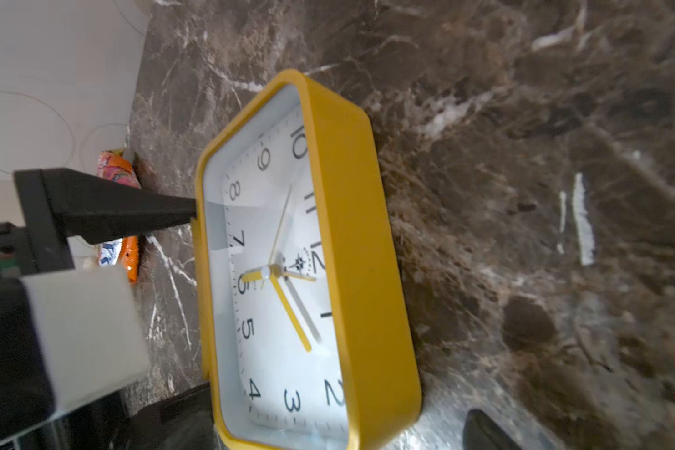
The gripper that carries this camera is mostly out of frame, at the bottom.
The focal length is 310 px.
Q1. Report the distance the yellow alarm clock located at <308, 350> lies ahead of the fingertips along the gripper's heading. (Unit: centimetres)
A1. 4

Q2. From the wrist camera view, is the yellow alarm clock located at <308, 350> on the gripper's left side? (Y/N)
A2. Y

